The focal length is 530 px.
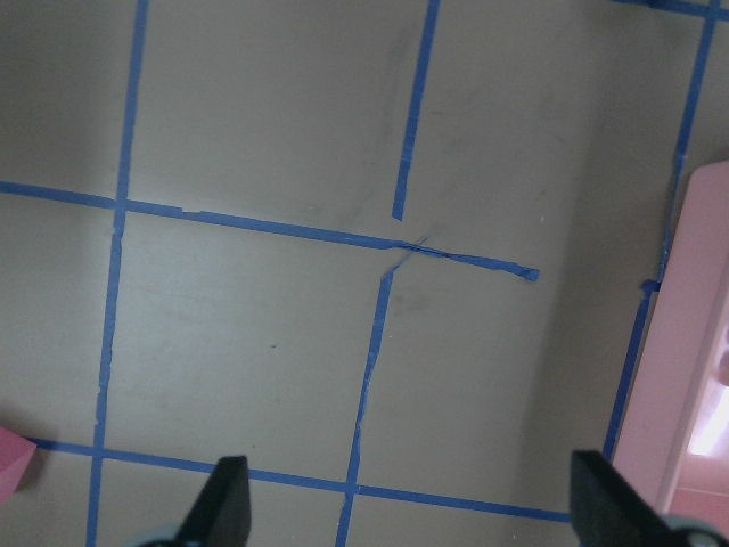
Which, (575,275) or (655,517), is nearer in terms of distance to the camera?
(655,517)

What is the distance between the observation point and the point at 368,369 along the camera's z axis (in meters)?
0.49

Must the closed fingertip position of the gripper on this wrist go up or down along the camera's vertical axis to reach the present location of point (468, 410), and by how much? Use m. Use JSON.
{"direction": "down", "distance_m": 0.069}

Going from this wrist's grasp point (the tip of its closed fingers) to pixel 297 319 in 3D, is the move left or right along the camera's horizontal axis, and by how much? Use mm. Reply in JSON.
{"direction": "left", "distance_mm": 74}

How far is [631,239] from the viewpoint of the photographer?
1.560 feet

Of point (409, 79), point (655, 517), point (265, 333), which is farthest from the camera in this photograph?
point (265, 333)

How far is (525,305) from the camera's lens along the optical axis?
1.583 ft

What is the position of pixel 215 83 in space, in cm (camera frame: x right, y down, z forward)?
(-12.9, -16.5, 45.4)

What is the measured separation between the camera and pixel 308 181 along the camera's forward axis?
466 millimetres

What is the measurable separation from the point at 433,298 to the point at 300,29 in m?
0.26

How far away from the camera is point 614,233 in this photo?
1.557ft

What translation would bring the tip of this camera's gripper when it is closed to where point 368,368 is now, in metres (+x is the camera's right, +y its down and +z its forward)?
(-0.010, 0.028, 0.329)

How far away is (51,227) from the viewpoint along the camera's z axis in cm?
46.9

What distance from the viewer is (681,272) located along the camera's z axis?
1.483 feet

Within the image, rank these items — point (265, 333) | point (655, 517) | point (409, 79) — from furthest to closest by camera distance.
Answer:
1. point (265, 333)
2. point (409, 79)
3. point (655, 517)

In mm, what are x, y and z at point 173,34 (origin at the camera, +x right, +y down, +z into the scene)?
(-163, -204, 448)

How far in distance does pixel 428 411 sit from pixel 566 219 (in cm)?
21.6

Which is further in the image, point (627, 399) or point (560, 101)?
point (627, 399)

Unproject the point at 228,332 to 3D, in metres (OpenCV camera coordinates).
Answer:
(-0.126, 0.052, 0.483)

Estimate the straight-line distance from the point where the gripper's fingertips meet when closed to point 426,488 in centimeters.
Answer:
37.7

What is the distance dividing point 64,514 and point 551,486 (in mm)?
470

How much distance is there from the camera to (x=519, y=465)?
1.650 feet

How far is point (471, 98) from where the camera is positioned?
0.46 metres

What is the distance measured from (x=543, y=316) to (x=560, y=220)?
88mm

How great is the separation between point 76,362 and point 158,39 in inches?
11.73

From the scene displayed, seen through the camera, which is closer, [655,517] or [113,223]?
[655,517]

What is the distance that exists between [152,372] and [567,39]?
47.2 cm
